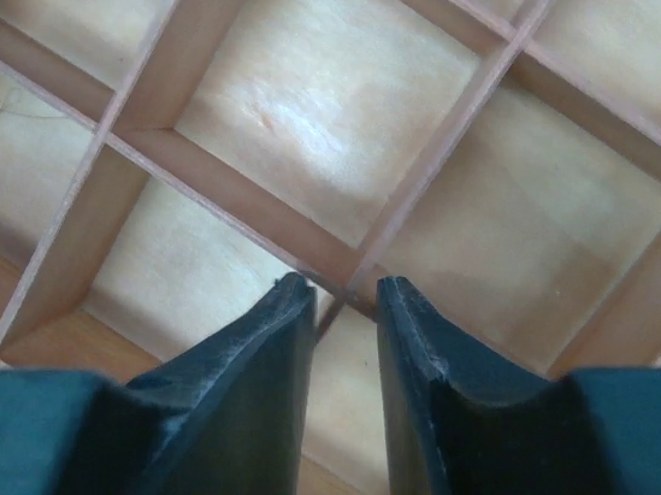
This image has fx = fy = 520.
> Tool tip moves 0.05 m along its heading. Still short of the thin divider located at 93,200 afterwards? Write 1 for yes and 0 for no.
0
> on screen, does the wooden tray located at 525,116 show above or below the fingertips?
above
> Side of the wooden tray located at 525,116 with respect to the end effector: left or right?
right
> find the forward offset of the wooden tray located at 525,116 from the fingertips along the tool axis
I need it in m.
0.061
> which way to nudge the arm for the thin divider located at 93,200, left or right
left
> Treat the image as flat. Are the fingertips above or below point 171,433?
above
